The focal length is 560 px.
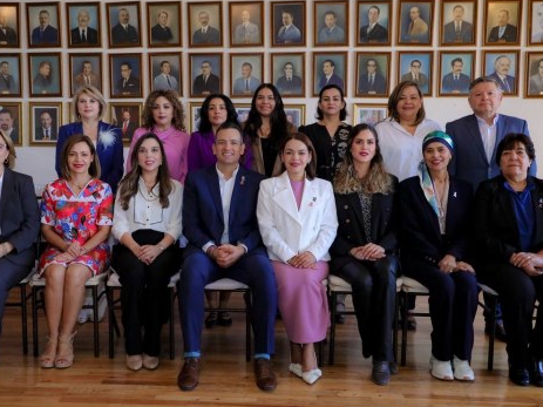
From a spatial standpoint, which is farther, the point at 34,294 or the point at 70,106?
the point at 70,106

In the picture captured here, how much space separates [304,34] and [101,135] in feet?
8.42

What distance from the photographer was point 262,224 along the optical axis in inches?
131

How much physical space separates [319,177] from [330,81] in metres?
2.18

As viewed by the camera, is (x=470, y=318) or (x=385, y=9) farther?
(x=385, y=9)

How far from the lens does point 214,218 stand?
11.0 ft

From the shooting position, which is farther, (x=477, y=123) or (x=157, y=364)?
(x=477, y=123)

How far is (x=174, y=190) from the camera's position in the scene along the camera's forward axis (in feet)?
11.5

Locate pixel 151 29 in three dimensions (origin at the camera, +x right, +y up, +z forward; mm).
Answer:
(-1213, 1759, 5584)

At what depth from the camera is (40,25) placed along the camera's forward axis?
18.3ft

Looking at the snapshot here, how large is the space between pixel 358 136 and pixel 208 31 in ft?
9.27

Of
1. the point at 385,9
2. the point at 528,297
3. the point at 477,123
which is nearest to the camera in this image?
the point at 528,297

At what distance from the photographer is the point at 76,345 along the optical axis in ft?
11.5

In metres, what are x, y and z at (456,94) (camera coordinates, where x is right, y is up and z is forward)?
(1.85, 1.09, 5.64)

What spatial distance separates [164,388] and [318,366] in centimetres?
89

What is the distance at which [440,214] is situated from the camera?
11.1 feet

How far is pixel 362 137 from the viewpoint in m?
3.37

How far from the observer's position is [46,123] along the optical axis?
571 cm

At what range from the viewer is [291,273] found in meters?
3.15

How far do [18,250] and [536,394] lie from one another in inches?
117

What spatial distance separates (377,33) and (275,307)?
3.52 metres

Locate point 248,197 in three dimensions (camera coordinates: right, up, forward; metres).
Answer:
(-0.14, 0.04, 3.41)

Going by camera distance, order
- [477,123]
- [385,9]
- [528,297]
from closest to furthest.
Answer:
[528,297] < [477,123] < [385,9]
